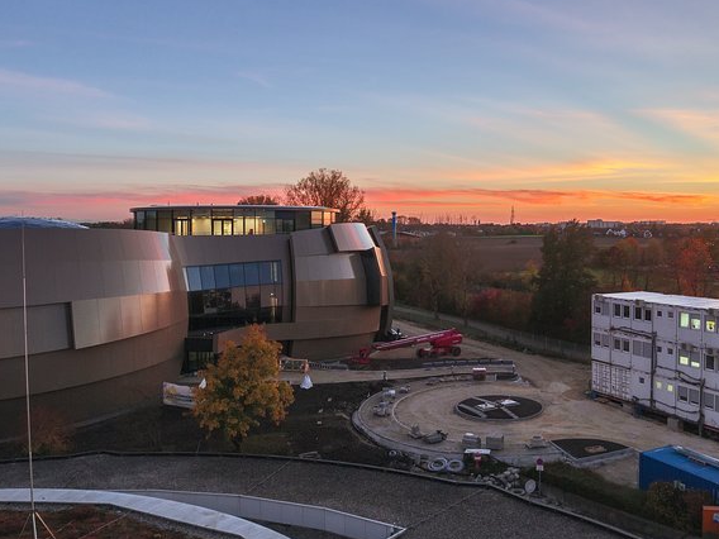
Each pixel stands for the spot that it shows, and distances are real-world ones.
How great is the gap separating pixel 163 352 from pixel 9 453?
1238 centimetres

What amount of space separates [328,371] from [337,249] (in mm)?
10426

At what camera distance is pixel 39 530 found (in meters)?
20.3

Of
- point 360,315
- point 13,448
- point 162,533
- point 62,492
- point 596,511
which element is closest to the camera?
point 162,533

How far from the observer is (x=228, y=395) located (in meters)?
35.3

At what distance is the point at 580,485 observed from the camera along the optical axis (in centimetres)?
3033

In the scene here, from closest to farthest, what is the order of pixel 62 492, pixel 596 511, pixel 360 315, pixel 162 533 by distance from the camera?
pixel 162 533 → pixel 62 492 → pixel 596 511 → pixel 360 315

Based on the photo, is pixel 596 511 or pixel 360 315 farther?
pixel 360 315

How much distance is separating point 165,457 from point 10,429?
43.9ft

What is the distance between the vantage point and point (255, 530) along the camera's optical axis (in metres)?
19.2

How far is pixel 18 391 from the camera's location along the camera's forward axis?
40.2m

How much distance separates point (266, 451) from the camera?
35.5 metres

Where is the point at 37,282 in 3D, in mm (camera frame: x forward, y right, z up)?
(40186, -17454, -523)

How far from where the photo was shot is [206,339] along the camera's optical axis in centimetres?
5322

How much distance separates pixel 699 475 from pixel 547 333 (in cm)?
4393

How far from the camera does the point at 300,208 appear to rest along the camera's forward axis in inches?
2494

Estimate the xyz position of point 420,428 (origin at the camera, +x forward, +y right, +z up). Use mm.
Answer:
(41045, 4176, -9651)

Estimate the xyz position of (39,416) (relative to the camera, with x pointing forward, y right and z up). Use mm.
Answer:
(39474, -16685, -7745)

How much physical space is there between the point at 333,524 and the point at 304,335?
112 ft

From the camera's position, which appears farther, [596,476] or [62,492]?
[596,476]

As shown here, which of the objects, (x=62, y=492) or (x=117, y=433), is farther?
(x=117, y=433)

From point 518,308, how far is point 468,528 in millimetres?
55373

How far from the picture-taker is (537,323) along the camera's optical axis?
236 ft
